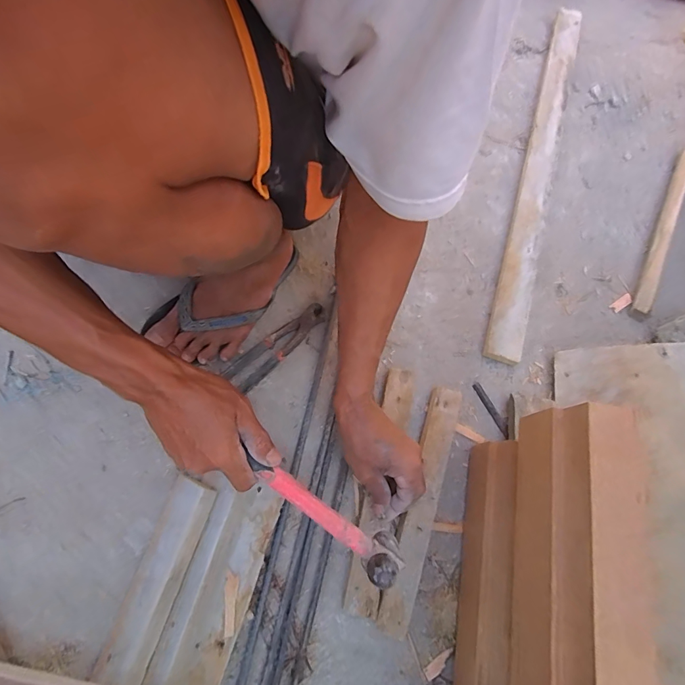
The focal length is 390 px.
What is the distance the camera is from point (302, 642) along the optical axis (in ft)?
1.472

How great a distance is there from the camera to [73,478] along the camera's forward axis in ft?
1.664

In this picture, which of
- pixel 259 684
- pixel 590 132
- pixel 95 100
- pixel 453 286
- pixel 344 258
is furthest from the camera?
pixel 590 132

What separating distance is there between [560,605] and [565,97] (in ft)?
2.566

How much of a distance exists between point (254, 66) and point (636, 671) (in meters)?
0.432

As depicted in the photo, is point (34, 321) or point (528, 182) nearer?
point (34, 321)

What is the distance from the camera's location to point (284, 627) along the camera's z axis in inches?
17.79

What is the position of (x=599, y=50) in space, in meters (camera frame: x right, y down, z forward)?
(0.499, -0.567, 0.763)

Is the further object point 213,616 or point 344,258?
point 213,616

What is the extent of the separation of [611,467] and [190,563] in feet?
1.403

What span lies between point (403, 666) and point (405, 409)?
0.966 ft

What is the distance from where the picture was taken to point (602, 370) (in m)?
0.524

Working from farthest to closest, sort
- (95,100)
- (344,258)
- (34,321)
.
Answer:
(344,258) → (34,321) → (95,100)

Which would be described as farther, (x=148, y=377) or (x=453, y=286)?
(x=453, y=286)

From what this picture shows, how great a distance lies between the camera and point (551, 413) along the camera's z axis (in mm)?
349

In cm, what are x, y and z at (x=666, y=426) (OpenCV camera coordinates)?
(38.4, 10.0, 46.5)

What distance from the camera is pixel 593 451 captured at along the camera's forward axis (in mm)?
302

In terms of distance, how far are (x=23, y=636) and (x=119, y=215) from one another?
53.6cm

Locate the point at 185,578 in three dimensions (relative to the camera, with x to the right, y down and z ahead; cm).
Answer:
(-17.4, 26.1, 43.5)

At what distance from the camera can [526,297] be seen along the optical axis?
1.929ft

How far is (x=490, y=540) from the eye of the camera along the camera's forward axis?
1.385ft

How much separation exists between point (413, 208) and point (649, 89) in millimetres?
774

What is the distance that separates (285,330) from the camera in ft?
1.859
